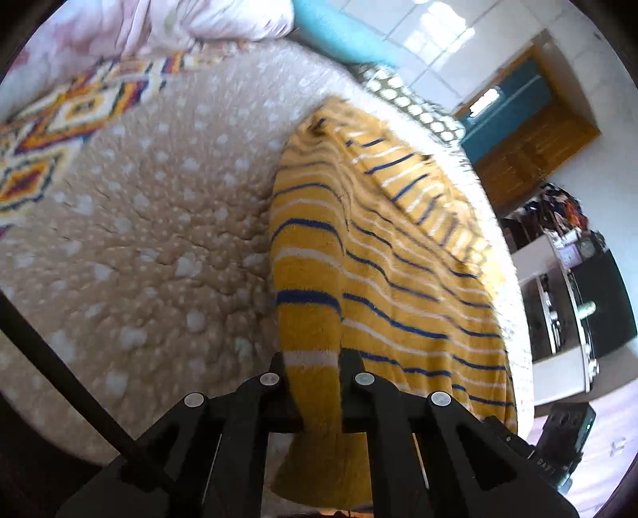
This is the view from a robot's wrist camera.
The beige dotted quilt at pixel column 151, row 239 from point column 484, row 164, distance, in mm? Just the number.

3534

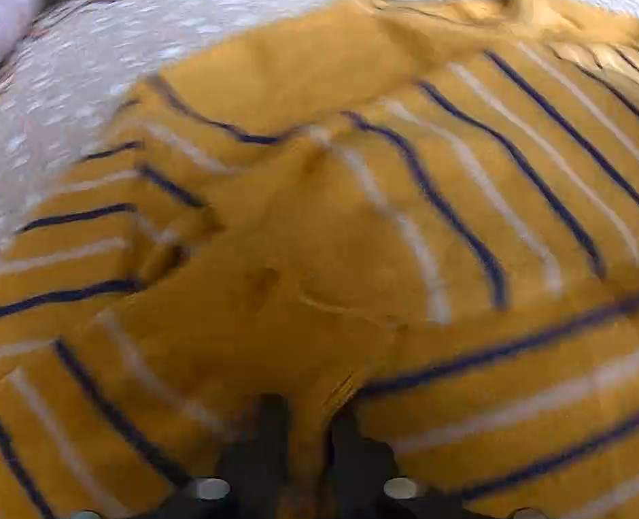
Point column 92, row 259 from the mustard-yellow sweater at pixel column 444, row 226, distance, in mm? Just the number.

139

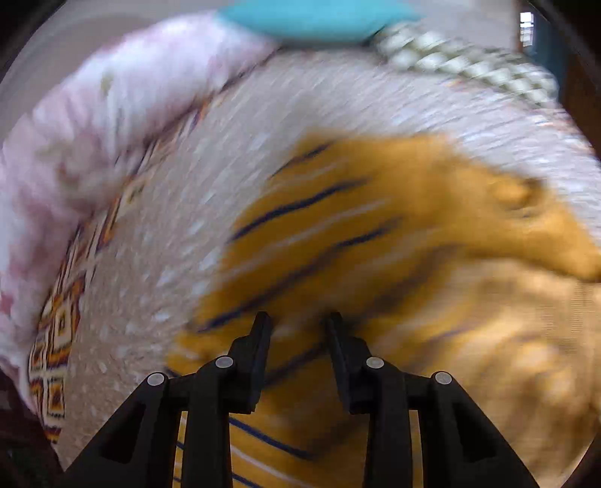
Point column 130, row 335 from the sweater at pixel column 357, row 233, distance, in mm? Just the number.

190

